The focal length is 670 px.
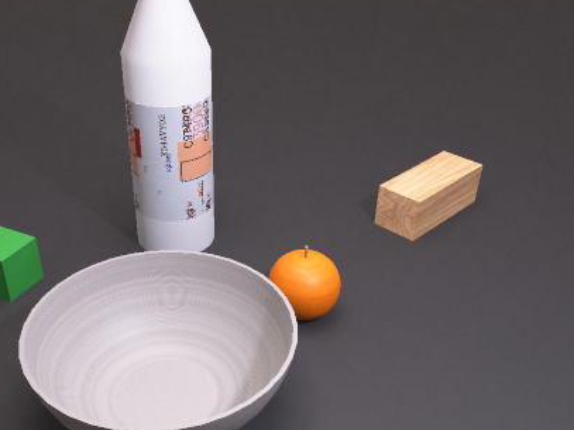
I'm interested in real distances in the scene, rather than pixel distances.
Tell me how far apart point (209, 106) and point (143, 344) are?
8.43 inches

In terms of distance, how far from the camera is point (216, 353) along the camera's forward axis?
50.7 centimetres

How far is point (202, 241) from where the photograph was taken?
64.0 centimetres

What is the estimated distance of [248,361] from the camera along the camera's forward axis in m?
0.488

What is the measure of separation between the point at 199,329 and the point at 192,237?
0.131 metres

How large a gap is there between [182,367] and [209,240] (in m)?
0.176

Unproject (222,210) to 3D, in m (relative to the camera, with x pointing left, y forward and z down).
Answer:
(0.071, 0.712, -0.004)

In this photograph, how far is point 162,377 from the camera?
489mm

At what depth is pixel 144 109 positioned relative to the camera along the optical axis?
560 millimetres

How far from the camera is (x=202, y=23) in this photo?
4.396 ft

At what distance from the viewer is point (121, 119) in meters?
0.915

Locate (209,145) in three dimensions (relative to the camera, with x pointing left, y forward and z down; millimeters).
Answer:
(71, 604, -62)

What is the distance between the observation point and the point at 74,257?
0.625m
